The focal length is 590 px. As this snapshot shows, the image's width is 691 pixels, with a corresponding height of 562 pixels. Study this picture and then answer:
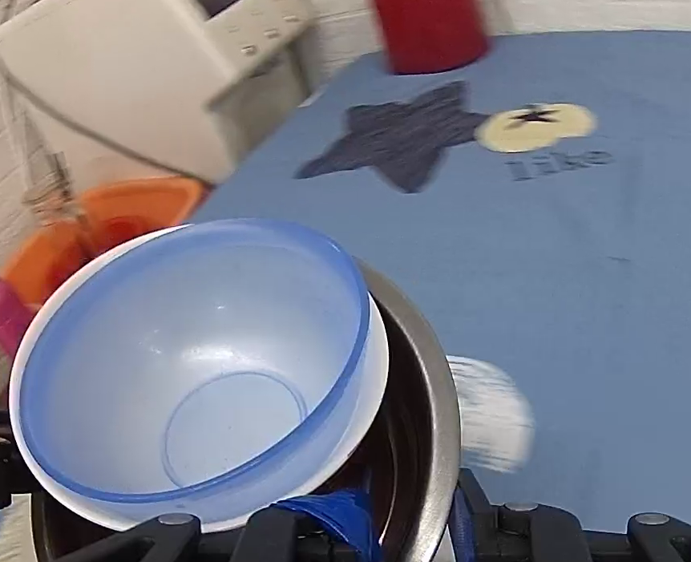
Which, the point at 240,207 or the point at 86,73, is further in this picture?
the point at 86,73

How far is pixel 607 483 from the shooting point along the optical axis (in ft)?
0.82

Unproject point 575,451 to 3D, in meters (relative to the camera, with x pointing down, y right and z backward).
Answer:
(0.083, 0.111, -0.268)

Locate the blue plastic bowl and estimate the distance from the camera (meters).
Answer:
(197, 371), 0.168 meters

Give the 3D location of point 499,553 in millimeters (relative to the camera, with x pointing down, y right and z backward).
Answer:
(42, 23, -84)

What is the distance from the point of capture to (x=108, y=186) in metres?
0.94

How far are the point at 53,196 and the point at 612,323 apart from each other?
75.4 centimetres

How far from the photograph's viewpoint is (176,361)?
0.17 m

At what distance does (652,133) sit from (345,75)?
1.490 feet

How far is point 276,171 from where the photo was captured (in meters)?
0.61

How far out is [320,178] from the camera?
572 mm

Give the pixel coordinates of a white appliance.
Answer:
(149, 42)

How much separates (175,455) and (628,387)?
0.770 feet

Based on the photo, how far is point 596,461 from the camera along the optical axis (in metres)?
0.26

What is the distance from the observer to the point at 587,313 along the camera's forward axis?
1.093 feet

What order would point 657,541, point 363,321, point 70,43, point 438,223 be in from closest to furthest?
point 657,541 < point 363,321 < point 438,223 < point 70,43

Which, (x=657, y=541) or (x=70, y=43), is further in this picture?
(x=70, y=43)

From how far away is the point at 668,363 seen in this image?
28.6 cm

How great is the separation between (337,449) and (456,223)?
34.8 cm
